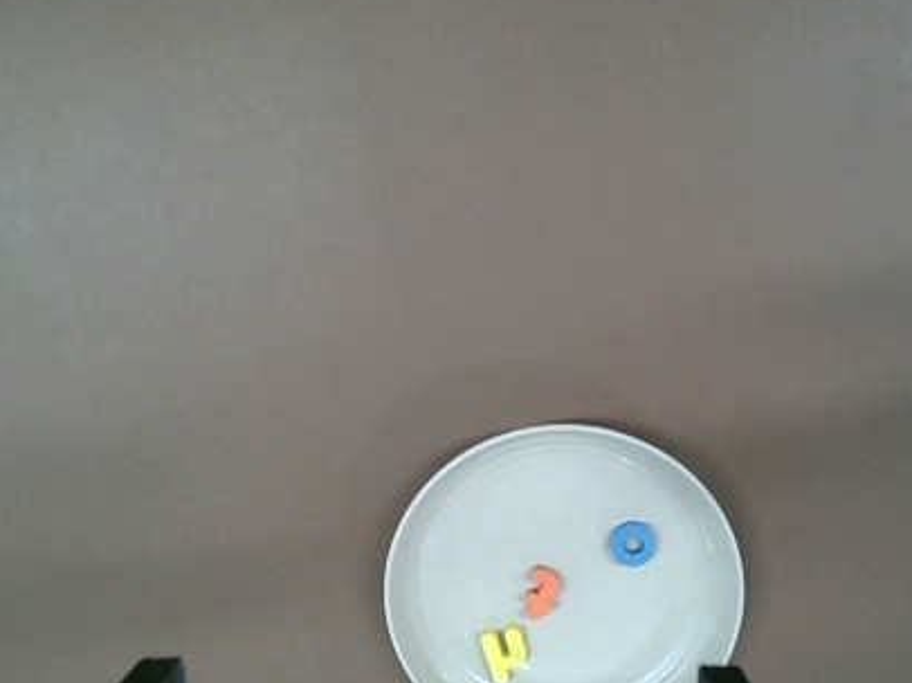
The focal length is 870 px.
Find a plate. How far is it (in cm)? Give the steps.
Position in the image: (562, 567)
Edges: (385, 592), (742, 592)
Size in the image = 742 − 385 = 357 px
Physical size ≈ 19.6 cm
Depth = focal length × physical size / size in the image = 870 × 19.6 / 357 = 47.8 cm
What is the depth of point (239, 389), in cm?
48.9
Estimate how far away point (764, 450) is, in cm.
48.1
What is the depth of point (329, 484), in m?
0.497
